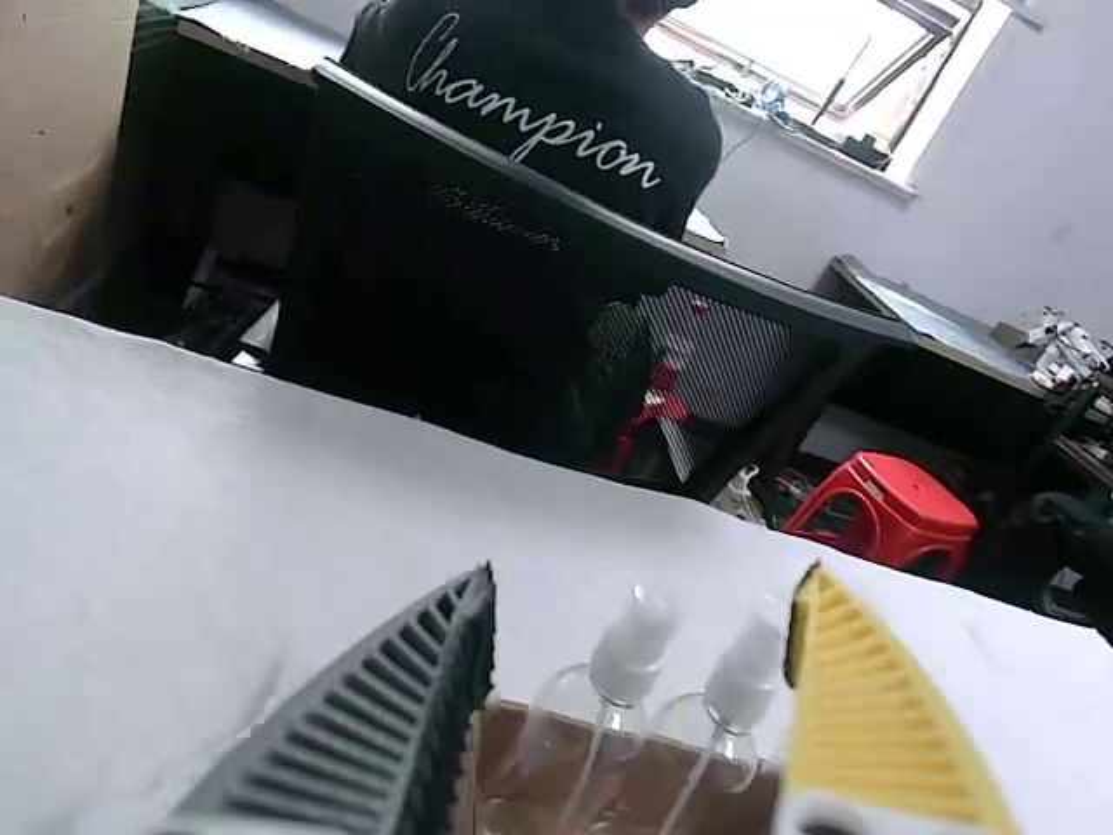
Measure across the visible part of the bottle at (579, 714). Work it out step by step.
True size ~ 4.1 cm
Edge pixels: (539, 693), (637, 746)
Size in pixels = sqrt((637 - 539)**2 + (746 - 693)**2) = 111 px
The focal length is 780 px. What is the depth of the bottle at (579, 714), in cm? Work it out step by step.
Distance = focal length * true size / size in pixels = 780 * 4.1 / 111 = 28.8 cm
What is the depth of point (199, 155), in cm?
185.3
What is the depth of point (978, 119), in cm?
225.9
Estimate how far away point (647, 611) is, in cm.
24.3
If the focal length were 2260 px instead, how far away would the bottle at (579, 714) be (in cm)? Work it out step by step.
Distance = focal length * true size / size in pixels = 2260 * 4.1 / 111 = 83.5 cm
